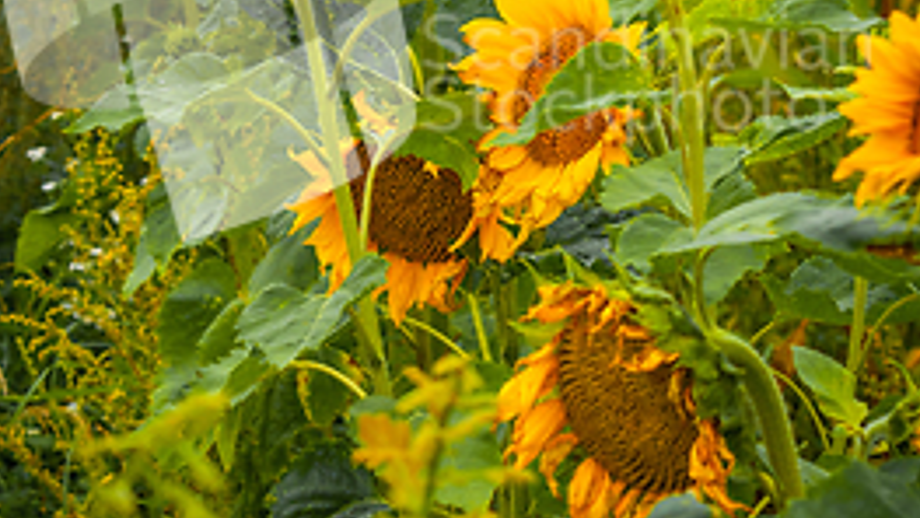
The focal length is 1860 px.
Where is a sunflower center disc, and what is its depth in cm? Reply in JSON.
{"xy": [624, 411], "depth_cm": 111.2}
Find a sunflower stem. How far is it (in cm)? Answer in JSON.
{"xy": [788, 491], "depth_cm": 105.8}
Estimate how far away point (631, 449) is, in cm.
112.2
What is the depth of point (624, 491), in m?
1.134
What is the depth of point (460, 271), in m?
1.320
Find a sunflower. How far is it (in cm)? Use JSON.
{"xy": [529, 75], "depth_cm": 119.4}
